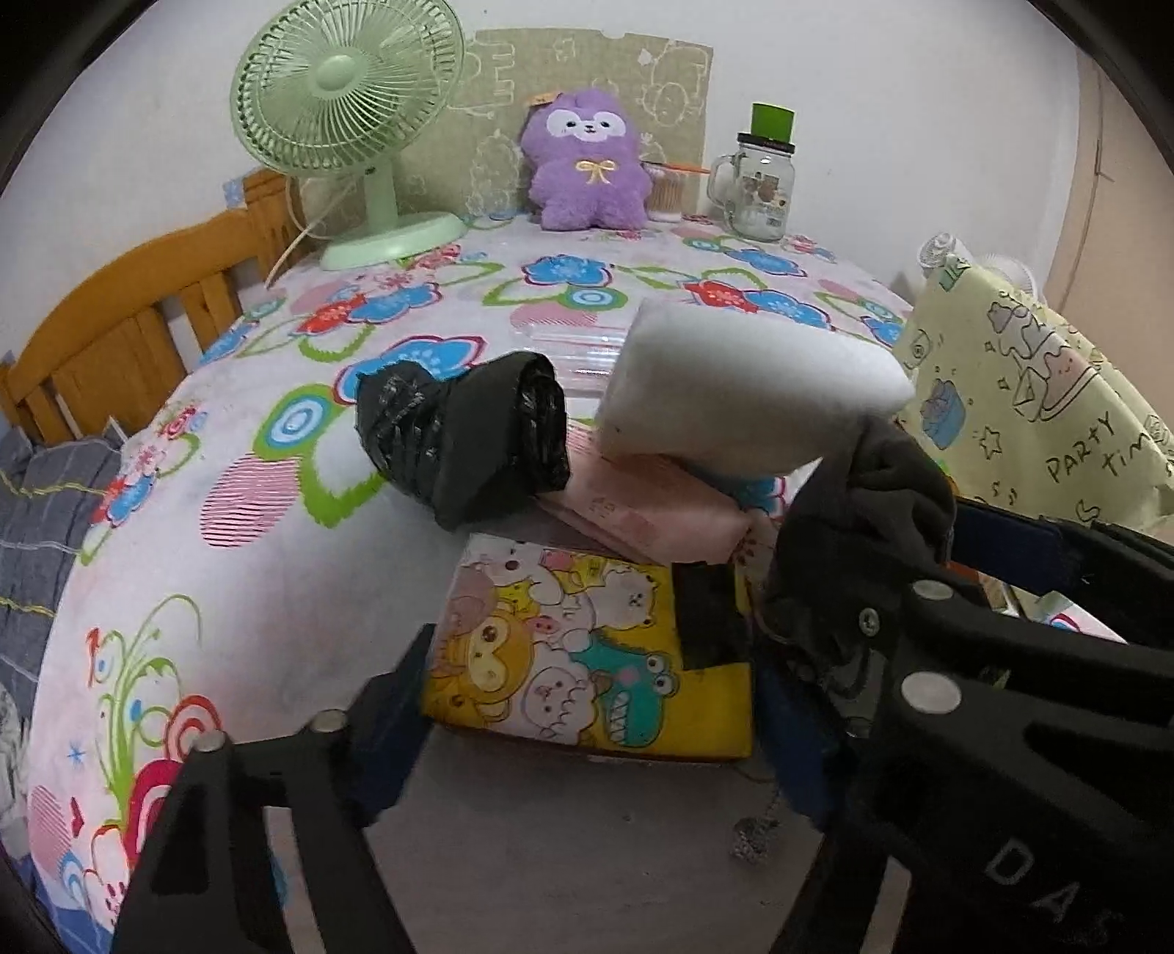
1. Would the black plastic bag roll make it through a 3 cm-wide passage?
no
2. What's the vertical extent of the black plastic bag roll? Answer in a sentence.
It's 5 cm tall.
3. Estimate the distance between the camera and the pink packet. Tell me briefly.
14 cm from the camera.
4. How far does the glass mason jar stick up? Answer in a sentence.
It stands 12 cm high.
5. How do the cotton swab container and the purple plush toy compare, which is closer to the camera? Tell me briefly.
The purple plush toy.
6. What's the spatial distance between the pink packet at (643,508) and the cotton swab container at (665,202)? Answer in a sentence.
It comes to 51 cm.
